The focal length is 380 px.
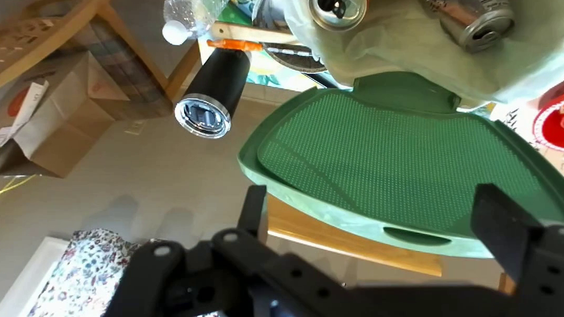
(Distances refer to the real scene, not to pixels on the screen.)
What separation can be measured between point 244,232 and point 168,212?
1.48 m

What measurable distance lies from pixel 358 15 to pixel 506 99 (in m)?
0.17

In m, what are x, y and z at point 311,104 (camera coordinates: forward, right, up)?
(0.383, 0.030, 0.054)

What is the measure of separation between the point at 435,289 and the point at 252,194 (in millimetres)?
74

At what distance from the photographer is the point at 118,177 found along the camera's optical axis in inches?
64.35

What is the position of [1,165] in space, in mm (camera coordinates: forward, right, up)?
(1238, -869, -20)

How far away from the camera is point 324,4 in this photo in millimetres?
359

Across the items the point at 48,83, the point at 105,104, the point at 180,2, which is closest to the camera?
the point at 180,2

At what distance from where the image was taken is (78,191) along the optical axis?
1601mm

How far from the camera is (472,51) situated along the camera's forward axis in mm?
415

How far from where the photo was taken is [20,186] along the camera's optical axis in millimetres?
1634

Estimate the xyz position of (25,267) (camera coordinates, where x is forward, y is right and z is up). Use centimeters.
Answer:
(140.2, -89.6, -38.1)

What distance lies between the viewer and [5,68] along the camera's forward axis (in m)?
0.95

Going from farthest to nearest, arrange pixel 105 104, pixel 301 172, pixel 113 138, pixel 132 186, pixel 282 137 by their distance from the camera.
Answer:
pixel 113 138 → pixel 132 186 → pixel 105 104 → pixel 282 137 → pixel 301 172

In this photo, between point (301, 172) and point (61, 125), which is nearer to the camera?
point (301, 172)

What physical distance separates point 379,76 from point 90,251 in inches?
50.23

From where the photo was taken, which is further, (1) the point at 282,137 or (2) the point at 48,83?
(2) the point at 48,83

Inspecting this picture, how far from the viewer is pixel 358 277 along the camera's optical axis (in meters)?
1.38

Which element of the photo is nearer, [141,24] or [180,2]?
[180,2]

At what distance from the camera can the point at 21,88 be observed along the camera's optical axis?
1205 mm

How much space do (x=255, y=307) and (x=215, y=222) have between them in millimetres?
1420

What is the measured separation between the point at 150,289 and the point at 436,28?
0.42 metres

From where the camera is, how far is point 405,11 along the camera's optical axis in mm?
429
